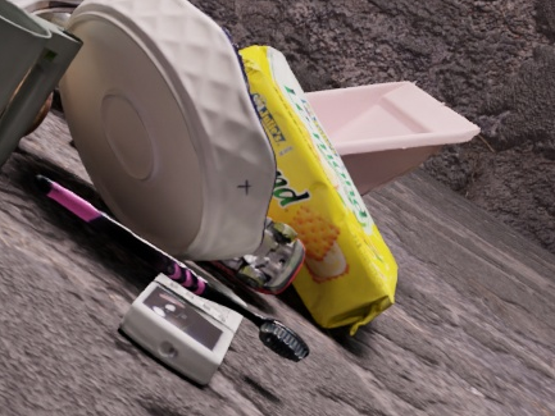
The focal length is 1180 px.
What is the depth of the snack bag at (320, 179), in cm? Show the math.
Edges: (240, 50), (377, 316)
Real size ~ 24.0 cm
Apparent size = sqrt((377 - 240)**2 + (316 - 50)**2) = 299 px
Distance = focal length * real size / apparent size = 1180 * 24.0 / 299 = 94.7 cm
